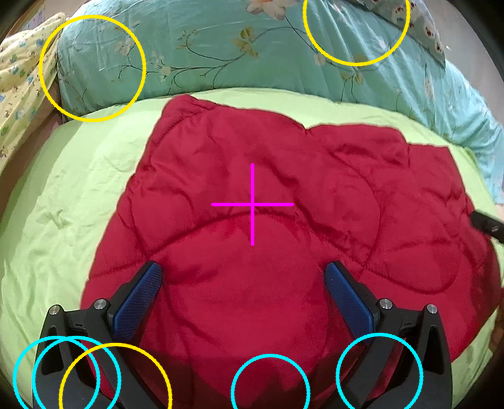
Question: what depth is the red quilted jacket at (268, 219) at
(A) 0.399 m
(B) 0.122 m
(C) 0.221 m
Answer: (B)

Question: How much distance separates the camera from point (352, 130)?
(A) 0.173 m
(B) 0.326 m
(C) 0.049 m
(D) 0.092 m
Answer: (A)

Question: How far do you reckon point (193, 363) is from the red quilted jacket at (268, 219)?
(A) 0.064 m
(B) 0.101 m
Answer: (B)

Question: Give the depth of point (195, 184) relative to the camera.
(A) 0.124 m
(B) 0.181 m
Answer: (A)

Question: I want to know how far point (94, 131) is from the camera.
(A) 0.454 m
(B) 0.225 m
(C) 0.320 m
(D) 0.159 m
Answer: (C)

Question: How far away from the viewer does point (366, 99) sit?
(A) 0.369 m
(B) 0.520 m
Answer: (A)

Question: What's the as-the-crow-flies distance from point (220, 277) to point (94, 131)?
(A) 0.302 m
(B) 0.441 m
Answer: (B)

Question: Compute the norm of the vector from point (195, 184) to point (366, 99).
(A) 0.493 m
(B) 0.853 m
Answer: (A)

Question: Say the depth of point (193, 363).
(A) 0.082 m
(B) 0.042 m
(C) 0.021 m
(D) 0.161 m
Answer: (A)

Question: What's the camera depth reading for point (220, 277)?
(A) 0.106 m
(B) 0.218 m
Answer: (A)

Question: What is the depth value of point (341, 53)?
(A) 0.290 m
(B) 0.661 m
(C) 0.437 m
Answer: (A)

